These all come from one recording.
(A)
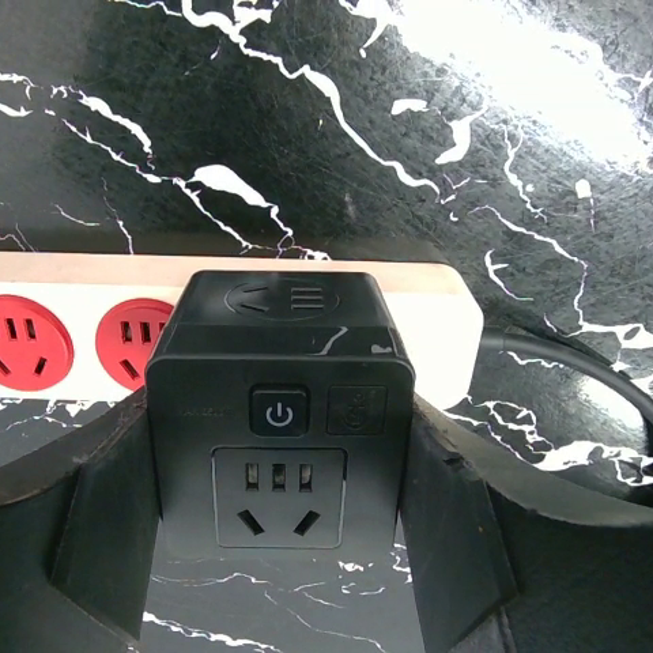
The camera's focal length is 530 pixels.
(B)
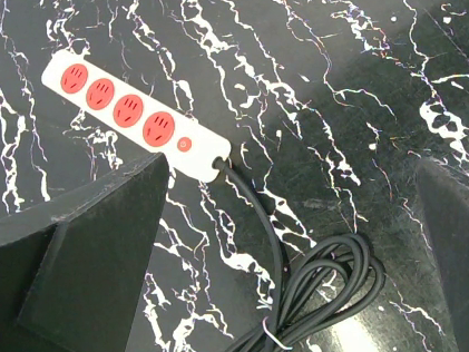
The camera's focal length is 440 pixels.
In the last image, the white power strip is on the left.
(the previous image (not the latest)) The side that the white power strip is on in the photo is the right.
